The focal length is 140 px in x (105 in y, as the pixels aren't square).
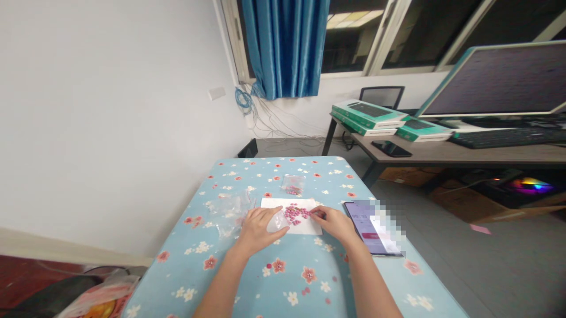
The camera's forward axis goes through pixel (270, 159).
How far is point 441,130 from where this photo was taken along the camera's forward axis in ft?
2.019

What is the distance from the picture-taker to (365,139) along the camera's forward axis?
0.679 m

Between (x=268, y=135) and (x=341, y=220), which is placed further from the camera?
(x=268, y=135)

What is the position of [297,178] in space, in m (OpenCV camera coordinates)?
(0.102, 0.095, 0.537)

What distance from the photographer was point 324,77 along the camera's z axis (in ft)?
5.347

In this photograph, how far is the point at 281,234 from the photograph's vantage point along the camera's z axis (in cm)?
31.6

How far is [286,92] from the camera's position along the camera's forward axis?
165.0 cm

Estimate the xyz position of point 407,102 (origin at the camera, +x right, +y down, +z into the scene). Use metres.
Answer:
(1.541, -0.868, 1.590)

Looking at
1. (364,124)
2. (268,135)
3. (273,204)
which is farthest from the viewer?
(268,135)

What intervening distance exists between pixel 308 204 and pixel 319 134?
199.9 cm

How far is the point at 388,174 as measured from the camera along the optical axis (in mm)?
1305

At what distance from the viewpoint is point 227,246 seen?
1.135ft

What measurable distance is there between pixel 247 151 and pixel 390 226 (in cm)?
126.9

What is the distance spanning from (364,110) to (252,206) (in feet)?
3.042

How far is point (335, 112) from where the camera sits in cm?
103.9

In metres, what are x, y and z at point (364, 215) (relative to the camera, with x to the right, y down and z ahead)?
(0.257, 0.202, 0.385)

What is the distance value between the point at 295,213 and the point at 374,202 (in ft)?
0.826

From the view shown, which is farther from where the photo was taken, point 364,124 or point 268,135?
point 268,135

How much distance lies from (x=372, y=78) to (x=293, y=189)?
2137 mm

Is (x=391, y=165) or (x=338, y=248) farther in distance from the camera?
(x=391, y=165)

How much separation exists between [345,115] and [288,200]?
833 millimetres

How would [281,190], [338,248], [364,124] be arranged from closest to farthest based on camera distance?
[338,248] → [281,190] → [364,124]

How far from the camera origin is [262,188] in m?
0.508
